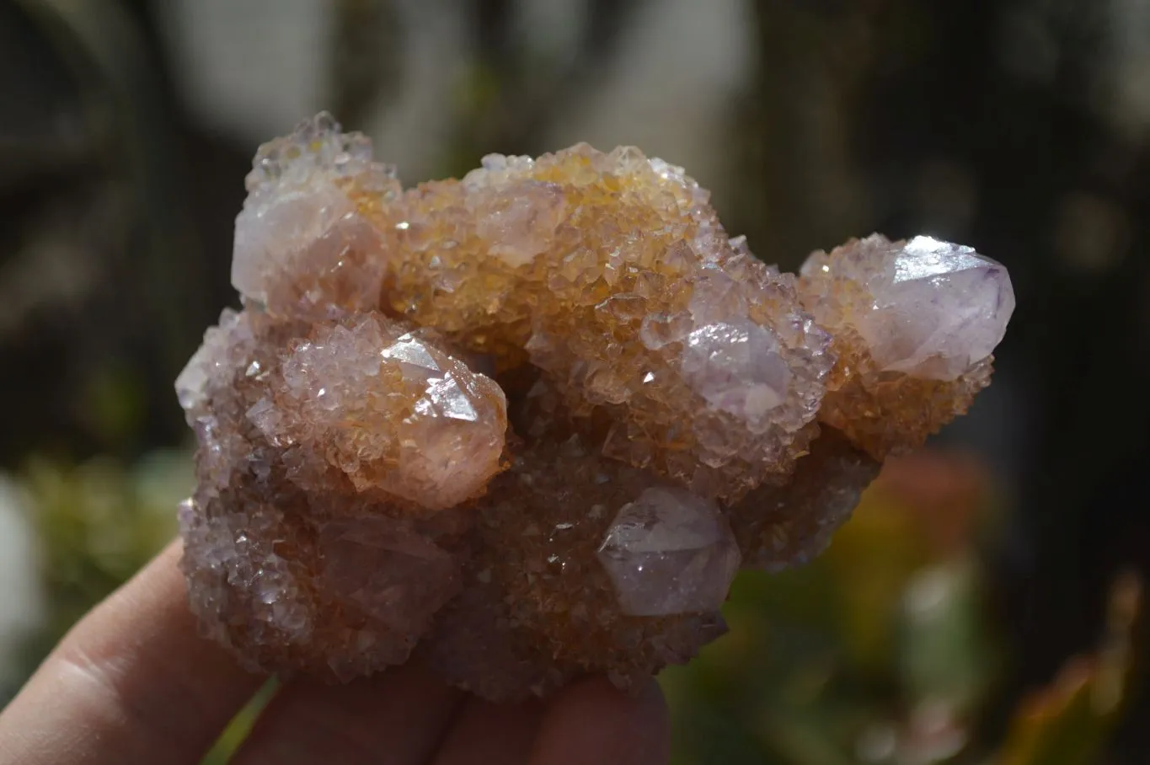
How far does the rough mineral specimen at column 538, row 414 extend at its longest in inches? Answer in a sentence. I'd say 3.5 inches.
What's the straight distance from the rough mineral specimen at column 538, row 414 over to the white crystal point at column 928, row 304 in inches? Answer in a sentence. That's roughly 1.8 inches.
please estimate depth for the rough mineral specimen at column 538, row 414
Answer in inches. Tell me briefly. About 7.3 inches.
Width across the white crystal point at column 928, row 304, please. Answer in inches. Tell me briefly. Somewhere near 0.6 inches.
